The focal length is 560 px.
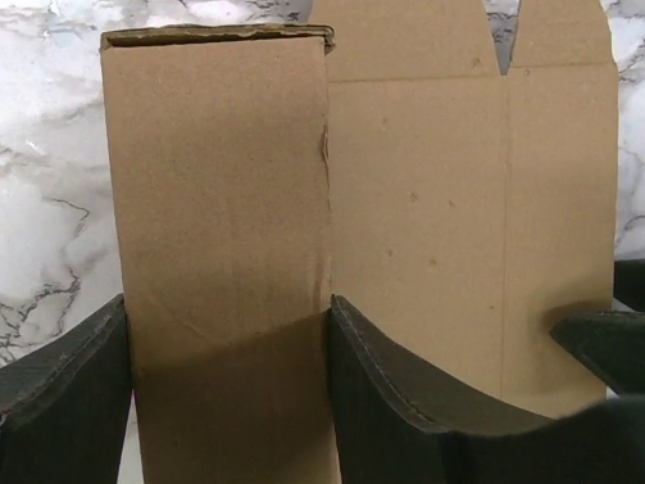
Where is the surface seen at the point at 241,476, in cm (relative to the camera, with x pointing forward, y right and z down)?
(13.8, -2.1, 5.9)

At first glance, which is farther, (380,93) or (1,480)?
(380,93)

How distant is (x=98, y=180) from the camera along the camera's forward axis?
206 millimetres

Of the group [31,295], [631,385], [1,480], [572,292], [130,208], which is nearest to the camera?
[1,480]

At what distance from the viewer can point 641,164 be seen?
1.028 feet

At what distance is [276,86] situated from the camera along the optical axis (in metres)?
0.121

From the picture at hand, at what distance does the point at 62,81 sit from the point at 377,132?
0.123m

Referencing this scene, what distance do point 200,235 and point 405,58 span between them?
13.4cm

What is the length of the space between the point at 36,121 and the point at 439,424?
187 millimetres

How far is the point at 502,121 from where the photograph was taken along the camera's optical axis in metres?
0.235

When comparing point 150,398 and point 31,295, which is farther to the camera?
point 31,295

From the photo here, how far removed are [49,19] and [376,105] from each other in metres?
0.128

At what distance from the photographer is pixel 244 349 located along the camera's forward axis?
0.433 ft

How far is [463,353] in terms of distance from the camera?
247 millimetres

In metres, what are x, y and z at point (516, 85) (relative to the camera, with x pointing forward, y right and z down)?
(0.234, 0.078, -0.063)

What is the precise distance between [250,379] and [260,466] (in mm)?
24

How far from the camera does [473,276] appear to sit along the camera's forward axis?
0.242m

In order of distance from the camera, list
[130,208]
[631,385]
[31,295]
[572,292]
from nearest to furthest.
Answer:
[130,208] < [31,295] < [631,385] < [572,292]

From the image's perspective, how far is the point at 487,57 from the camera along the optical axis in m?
0.230

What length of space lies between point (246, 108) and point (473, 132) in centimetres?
13.7

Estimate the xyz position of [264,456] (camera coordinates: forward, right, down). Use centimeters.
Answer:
(13.8, -1.5, 5.4)

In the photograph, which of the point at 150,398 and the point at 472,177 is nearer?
the point at 150,398

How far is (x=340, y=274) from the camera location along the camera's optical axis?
8.99 inches
